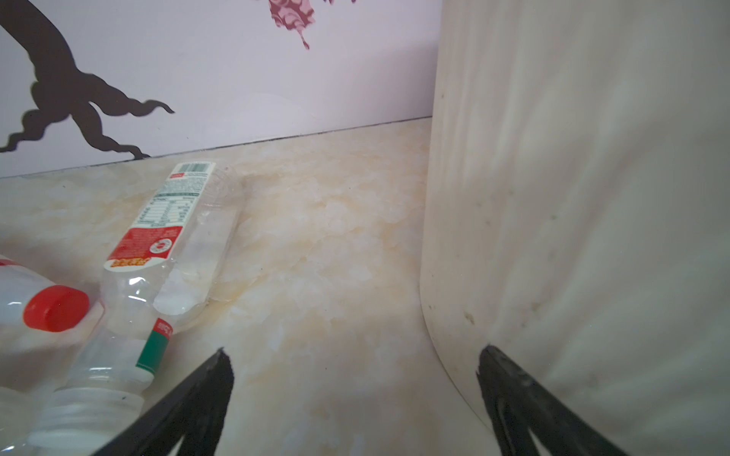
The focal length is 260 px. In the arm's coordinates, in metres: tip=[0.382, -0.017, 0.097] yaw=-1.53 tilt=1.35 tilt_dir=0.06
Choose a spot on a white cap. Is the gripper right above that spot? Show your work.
White cap: pixel (84, 415)
Where the gripper would land: (361, 429)
Offset right in the image ≈ -0.134 m
Offset up in the image ≈ -0.002 m
Image right, in the arm's axes = (cos(yaw), sin(yaw)) = (cos(-1.53), sin(-1.53)) = (0.041, -0.999)
Image up, in the arm's axes = (-sin(yaw), cos(yaw)) = (0.999, 0.041)
Move = offset right * image right + offset up * image up = -0.134 * (0.041, -0.999) + (-0.002) * (0.999, 0.041) = (-0.007, 0.134) m
New position = tip + move = (0.382, -0.017) + (-0.007, 0.134) = (0.375, 0.117) m
Length of the move = sqrt((-0.007)^2 + 0.134^2) = 0.134 m
Lined up (within 0.02 m)? 0.134 >= 0.02, so no
